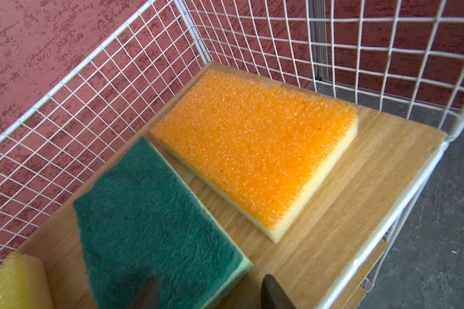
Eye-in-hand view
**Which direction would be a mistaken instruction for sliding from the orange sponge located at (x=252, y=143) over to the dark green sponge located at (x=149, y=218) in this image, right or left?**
Right.

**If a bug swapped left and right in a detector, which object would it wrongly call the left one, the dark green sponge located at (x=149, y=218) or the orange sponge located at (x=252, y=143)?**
The orange sponge.

